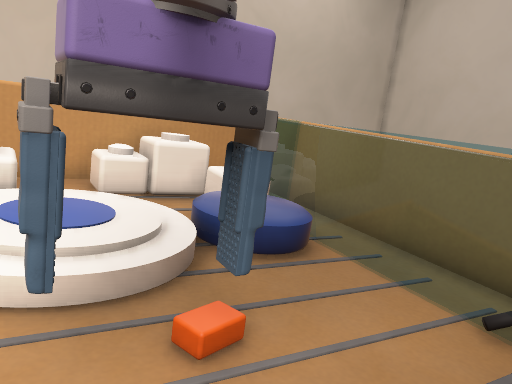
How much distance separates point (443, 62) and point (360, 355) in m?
2.136

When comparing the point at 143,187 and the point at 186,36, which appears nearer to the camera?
the point at 186,36

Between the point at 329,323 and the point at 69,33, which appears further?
the point at 329,323

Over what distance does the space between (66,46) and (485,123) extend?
6.880 feet

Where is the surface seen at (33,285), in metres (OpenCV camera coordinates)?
(-0.100, 0.042, 0.189)

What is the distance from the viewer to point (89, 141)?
739 mm

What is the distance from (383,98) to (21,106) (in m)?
2.427

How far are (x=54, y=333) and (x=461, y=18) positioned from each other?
2275 millimetres

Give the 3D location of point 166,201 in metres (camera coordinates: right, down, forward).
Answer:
(-0.142, 0.015, 0.672)

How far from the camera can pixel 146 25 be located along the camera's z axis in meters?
0.177

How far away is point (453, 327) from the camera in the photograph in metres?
0.372

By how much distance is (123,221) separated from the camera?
0.427 meters

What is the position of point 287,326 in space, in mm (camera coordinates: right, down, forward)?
(25, 106, 333)

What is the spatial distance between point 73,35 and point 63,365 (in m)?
0.189

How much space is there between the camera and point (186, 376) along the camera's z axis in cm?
25.6

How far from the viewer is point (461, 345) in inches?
13.45

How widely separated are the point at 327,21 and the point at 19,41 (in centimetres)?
136.4

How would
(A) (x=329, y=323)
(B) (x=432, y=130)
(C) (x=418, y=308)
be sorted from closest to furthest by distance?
1. (A) (x=329, y=323)
2. (C) (x=418, y=308)
3. (B) (x=432, y=130)

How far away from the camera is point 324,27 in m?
2.083

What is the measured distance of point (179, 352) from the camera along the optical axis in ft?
0.915

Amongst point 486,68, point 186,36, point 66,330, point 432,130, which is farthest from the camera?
point 432,130

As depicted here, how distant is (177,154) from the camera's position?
0.693 metres

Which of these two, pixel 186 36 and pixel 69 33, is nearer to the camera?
pixel 69 33
